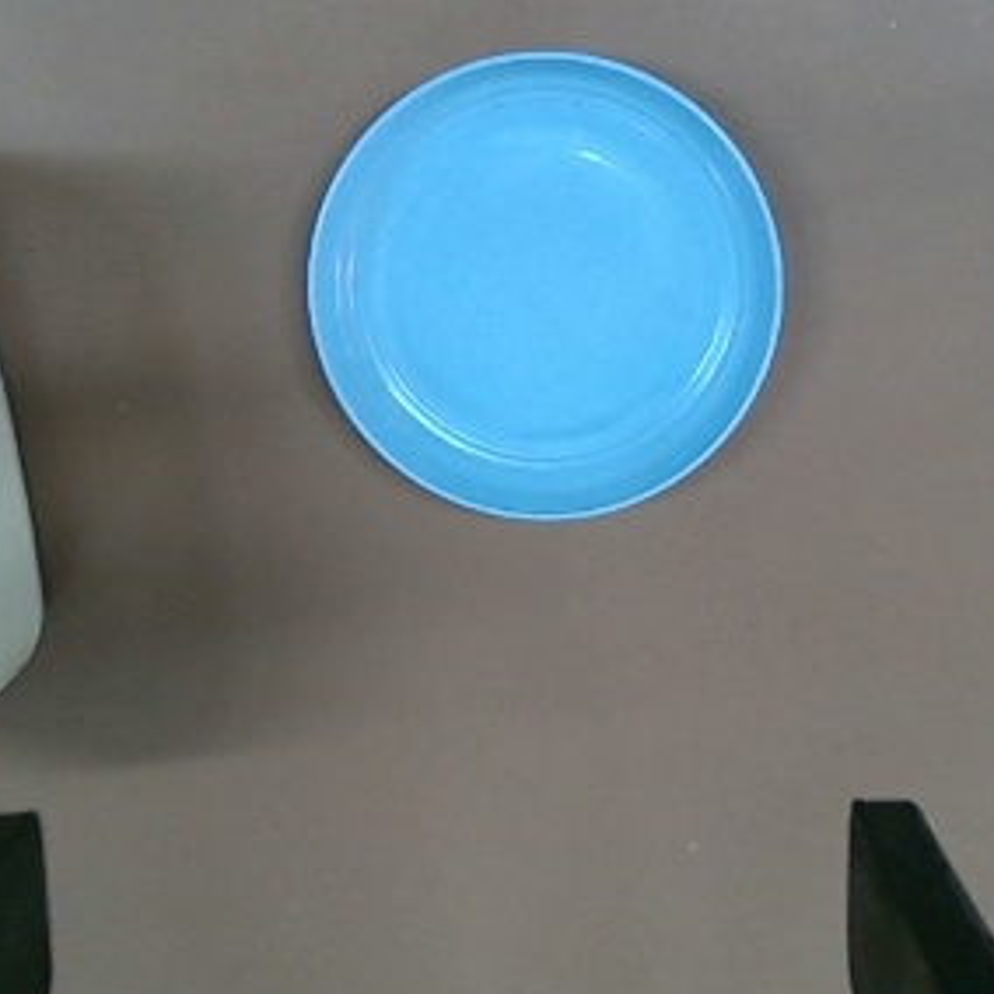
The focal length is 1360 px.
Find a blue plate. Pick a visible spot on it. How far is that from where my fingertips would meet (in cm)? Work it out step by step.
Where the fingertips would meet: at (457, 835), depth ≈ 16.4 cm
Blue plate: at (544, 274), depth ≈ 58.5 cm
Ahead = object depth - fingertip depth = 58.5 - 16.4 = 42.1 cm
Right of the fingertips ≈ 1.1 cm
Down from the fingertips ≈ -8.3 cm
Distance = √(ahead² + right² + down²) = √(42.1² + 1.1² + (-8.3)²) = 42.9 cm
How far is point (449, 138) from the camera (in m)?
0.571
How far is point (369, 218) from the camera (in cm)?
57.5
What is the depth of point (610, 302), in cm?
58.7
